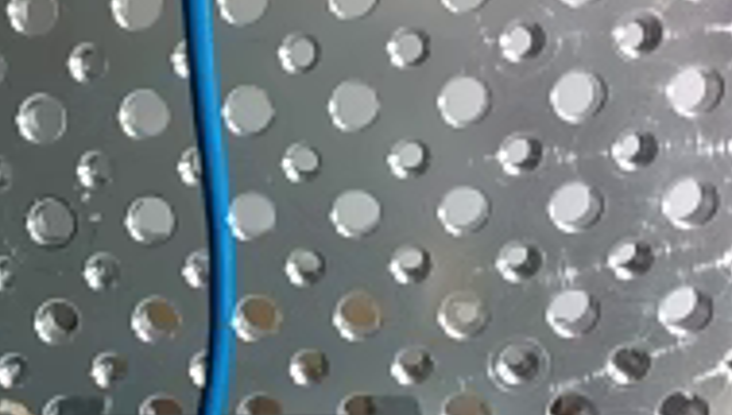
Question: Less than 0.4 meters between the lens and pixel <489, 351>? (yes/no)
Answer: Yes

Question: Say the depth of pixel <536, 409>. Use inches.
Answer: 9.0 inches

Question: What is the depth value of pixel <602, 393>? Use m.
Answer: 0.229 meters

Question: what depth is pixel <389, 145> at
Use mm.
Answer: 223 millimeters

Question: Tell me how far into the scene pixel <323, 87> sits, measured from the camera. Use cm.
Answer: 22.1 centimeters

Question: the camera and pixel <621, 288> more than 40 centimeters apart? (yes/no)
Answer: No

